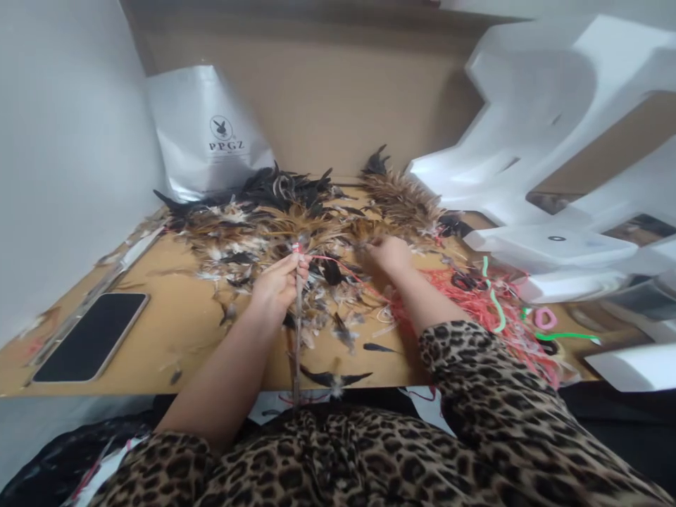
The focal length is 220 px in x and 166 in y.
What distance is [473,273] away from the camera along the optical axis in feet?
1.74

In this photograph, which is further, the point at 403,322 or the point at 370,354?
the point at 403,322

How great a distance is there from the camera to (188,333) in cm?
33.3

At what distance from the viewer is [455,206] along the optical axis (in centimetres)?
74.9

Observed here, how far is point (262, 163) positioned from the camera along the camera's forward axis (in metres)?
0.57

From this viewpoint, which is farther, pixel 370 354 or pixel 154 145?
pixel 154 145

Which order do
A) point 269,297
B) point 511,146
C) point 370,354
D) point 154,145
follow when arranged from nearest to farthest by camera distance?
point 269,297
point 370,354
point 154,145
point 511,146

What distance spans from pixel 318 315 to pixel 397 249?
0.682 ft

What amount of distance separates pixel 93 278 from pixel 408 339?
0.58 metres

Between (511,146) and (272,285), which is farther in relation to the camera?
(511,146)

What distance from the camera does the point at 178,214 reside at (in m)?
0.52

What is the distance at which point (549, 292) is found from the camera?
443mm

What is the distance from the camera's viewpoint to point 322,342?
0.35 meters

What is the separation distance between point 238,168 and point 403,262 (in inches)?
19.40

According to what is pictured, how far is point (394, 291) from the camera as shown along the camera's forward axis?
0.44 meters

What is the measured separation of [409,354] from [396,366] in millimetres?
32

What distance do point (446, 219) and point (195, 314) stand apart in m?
0.68

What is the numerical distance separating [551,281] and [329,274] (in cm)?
40.1

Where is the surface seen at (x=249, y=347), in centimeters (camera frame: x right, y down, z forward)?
(-11.0, 15.5, 26.8)

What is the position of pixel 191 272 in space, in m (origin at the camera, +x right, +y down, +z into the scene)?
(-0.292, 0.051, 0.414)

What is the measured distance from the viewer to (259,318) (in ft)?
0.92

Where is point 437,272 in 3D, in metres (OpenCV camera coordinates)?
(0.208, 0.053, 0.499)

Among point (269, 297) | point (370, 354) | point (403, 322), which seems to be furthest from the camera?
point (403, 322)
